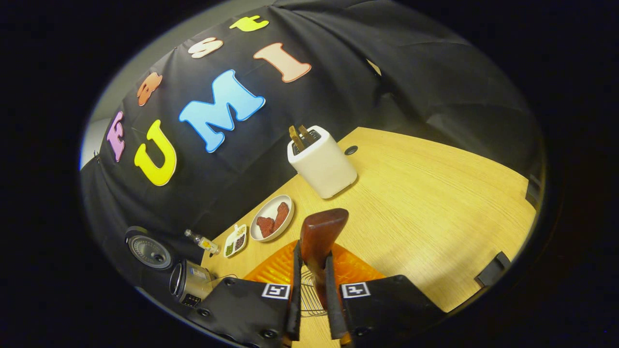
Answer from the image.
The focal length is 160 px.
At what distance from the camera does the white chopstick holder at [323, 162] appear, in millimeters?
371 mm from the camera.
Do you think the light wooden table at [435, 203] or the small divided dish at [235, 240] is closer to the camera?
The light wooden table is closest.
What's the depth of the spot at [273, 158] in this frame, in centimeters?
The depth is 68.9 cm.
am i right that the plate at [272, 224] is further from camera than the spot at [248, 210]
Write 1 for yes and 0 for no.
0
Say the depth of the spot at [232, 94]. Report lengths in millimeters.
533 mm, roughly.
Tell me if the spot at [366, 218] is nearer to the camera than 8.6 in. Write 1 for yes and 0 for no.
0
